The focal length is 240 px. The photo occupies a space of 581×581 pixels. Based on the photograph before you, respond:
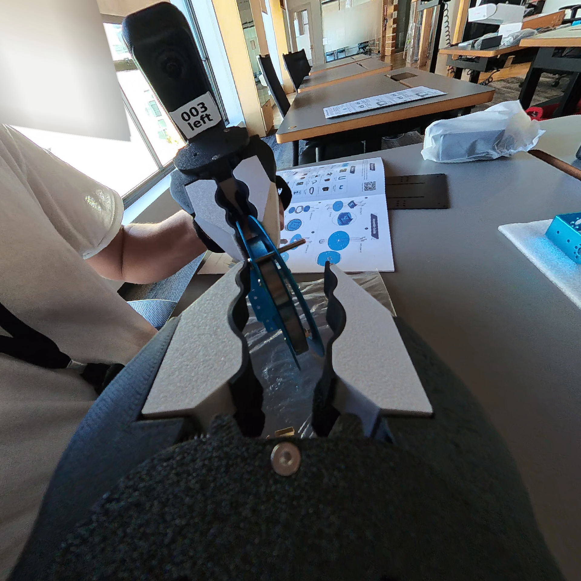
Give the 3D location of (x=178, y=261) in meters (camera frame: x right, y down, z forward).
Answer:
(-0.172, -0.045, 0.376)

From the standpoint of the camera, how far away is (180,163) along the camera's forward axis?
21.8cm

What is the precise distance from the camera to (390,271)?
0.303m

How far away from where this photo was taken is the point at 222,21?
3.403 metres

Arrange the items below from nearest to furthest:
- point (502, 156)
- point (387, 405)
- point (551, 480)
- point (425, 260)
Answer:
point (387, 405) → point (551, 480) → point (425, 260) → point (502, 156)

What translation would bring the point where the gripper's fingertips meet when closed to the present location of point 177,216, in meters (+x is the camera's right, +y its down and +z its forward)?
(-0.161, -0.091, 0.197)

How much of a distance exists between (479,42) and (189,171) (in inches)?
118.01

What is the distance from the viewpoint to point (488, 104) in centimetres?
301.7

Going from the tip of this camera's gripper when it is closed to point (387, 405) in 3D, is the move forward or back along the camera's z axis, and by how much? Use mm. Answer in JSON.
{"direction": "back", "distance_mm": 89}

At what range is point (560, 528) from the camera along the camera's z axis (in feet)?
0.439

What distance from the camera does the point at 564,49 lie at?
4.477 feet

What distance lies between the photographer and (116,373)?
0.254m

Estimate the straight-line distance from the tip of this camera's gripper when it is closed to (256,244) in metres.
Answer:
0.028

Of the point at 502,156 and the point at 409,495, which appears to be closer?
the point at 409,495

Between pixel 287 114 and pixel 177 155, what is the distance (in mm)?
1269

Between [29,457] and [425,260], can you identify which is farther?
[425,260]

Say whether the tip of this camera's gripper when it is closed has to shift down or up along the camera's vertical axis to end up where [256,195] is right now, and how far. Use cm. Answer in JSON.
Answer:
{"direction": "up", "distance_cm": 5.6}

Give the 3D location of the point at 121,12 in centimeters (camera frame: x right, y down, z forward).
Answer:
(-134.7, -221.1, 193.9)

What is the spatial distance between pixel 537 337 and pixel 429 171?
0.384 metres

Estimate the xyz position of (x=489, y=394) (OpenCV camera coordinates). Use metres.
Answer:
(0.152, 0.079, 0.186)

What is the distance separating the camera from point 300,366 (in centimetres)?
23.4

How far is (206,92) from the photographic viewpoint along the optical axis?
20.3cm

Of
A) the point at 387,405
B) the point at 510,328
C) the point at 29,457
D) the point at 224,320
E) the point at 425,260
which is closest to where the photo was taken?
the point at 387,405

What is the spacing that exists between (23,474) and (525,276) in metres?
0.464

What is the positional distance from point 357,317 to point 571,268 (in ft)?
0.999

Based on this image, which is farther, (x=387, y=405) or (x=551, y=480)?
(x=551, y=480)

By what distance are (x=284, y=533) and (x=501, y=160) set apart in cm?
63.1
